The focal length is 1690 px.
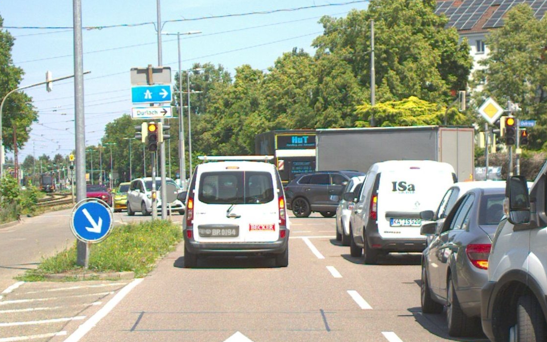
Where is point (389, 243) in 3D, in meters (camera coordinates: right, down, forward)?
(1.97, 1.22, 28.71)

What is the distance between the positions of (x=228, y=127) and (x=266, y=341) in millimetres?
34187

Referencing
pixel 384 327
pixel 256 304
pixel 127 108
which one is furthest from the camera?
pixel 127 108

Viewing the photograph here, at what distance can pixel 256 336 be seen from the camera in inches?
638

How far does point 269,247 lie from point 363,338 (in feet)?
38.2

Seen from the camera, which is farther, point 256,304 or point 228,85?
point 228,85

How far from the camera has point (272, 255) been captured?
91.3ft

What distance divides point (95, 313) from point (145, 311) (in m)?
0.60

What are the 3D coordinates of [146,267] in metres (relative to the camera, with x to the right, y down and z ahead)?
(-1.95, 1.47, 25.81)

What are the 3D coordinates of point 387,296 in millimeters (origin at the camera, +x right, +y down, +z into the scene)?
(1458, 1592, 21493)

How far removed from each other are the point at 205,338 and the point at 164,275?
10.0m

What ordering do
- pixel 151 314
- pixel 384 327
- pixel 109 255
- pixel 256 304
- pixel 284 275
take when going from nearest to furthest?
pixel 384 327, pixel 151 314, pixel 256 304, pixel 284 275, pixel 109 255

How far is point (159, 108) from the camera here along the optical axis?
4956 centimetres

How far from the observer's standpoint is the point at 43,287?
77.5 ft

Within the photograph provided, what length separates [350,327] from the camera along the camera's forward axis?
56.7 feet

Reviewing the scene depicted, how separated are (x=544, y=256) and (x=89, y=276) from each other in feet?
45.4

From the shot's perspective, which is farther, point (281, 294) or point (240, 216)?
point (240, 216)

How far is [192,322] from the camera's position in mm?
17595

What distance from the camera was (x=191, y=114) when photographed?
49.5 m

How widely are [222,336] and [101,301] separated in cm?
471

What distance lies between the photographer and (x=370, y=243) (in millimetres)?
31705

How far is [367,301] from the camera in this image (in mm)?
20671
